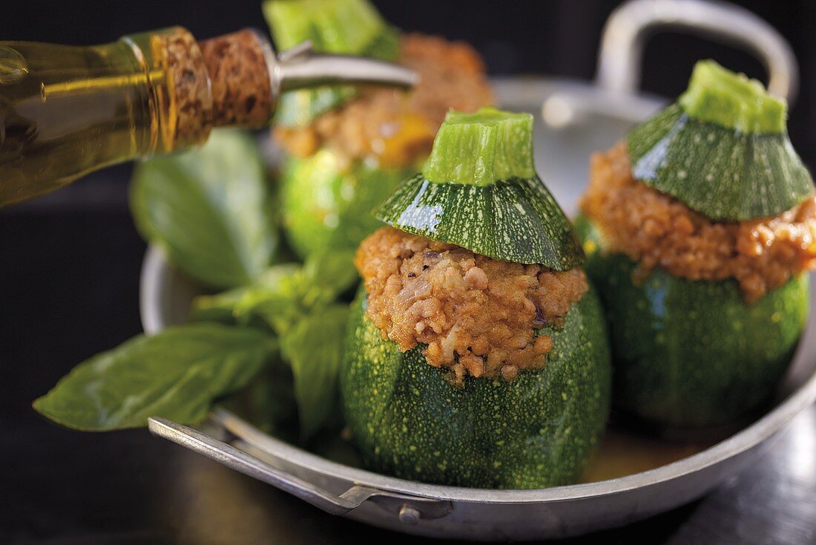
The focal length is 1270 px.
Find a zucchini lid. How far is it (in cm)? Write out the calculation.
Pixel: (486, 194)
Edge pixels: (426, 162), (581, 252)
Span in pixels = √((581 − 426)² + (252 − 162)²) = 179 px
Real span ≈ 5.4 cm
Distance = focal length × real span / span in pixels = 1270 × 5.4 / 179 = 38.3 cm
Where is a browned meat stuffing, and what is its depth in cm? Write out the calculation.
Pixel: (463, 304)
Edge pixels: (360, 273), (559, 324)
Span in pixels = √((559 − 360)² + (324 − 273)²) = 205 px
Real span ≈ 6.1 cm
Distance = focal length × real span / span in pixels = 1270 × 6.1 / 205 = 37.8 cm
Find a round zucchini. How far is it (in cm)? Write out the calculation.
Pixel: (480, 411)
Edge pixels: (345, 411), (607, 406)
Span in pixels = √((607 − 345)² + (411 − 406)²) = 262 px
Real span ≈ 8.0 cm
Distance = focal length × real span / span in pixels = 1270 × 8.0 / 262 = 38.8 cm
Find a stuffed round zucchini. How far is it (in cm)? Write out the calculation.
Pixel: (475, 321)
Edge pixels: (472, 115), (478, 485)
Span in pixels = √((478 − 472)² + (485 − 115)²) = 370 px
Real span ≈ 11.1 cm
Distance = focal length × real span / span in pixels = 1270 × 11.1 / 370 = 38.1 cm
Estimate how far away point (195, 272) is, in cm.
53.3
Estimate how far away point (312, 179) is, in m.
0.520
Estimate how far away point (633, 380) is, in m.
0.432
